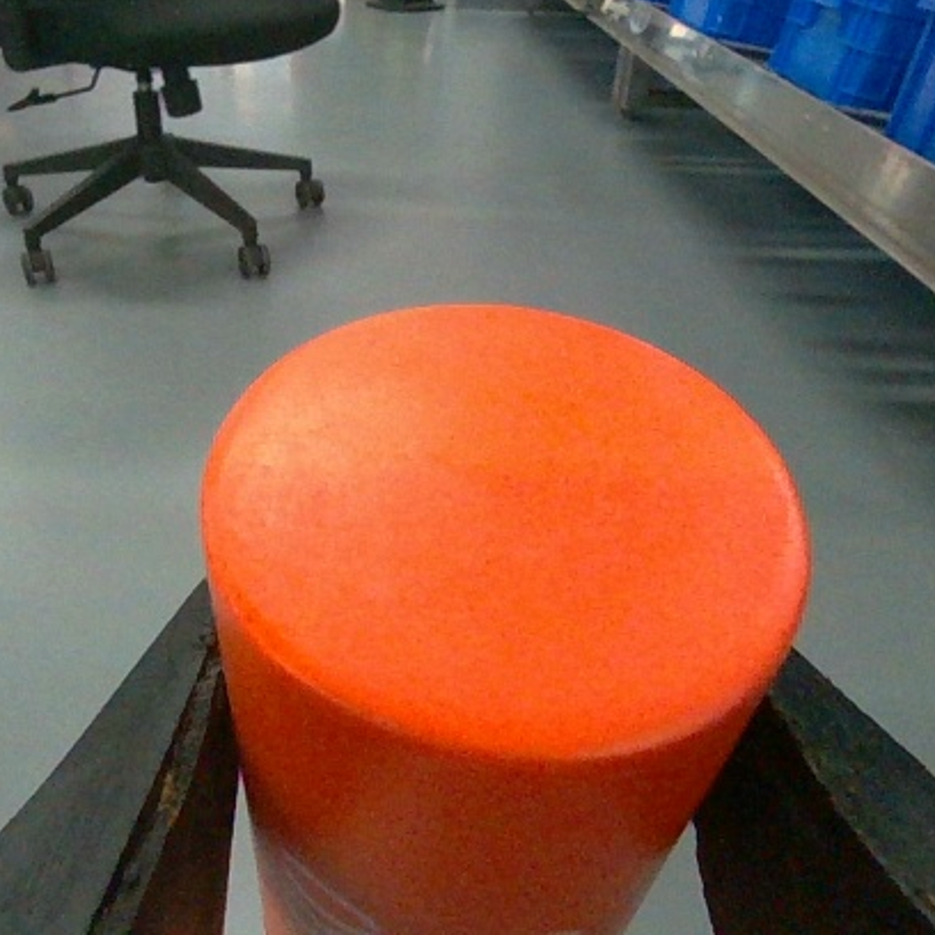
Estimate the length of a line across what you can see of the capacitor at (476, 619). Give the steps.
Actual size: about 4.0 cm
Edge pixels: (214, 619), (800, 619)
Size in pixels = 800 - 214 = 586 px
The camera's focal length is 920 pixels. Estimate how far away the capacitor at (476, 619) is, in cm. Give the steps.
Depth = focal length * actual size / size in pixels = 920 * 4.0 / 586 = 6.3 cm
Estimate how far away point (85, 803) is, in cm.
6.5
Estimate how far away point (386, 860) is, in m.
0.07
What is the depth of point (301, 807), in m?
0.07
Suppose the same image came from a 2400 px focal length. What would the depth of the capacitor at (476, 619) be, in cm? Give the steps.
Depth = focal length * actual size / size in pixels = 2400 * 4.0 / 586 = 16.4 cm
